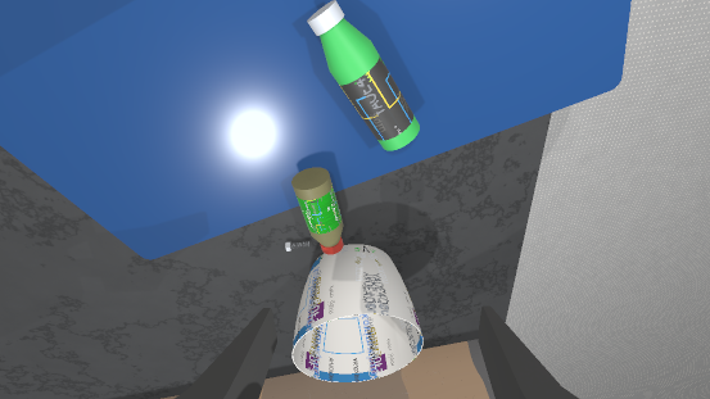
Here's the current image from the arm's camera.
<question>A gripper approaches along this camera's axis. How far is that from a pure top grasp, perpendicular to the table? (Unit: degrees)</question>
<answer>38</answer>
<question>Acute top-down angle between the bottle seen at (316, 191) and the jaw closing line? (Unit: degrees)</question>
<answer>83</answer>
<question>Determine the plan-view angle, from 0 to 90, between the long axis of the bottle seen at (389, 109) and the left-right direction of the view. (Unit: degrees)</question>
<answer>56</answer>
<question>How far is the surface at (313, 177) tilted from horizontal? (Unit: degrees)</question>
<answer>90</answer>
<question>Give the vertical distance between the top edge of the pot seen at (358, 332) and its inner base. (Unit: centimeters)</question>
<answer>12.2</answer>
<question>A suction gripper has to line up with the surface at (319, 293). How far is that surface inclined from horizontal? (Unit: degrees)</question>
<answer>84</answer>
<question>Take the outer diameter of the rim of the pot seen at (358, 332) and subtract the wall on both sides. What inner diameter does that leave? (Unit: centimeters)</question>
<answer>16.8</answer>
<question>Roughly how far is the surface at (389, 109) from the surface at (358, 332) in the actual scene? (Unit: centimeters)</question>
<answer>37.5</answer>
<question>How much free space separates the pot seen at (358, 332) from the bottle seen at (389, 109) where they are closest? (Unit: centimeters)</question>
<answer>16.9</answer>
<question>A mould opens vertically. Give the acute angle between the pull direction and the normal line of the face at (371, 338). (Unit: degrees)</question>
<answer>83</answer>
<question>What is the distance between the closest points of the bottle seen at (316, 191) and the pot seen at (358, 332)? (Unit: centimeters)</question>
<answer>1.6</answer>
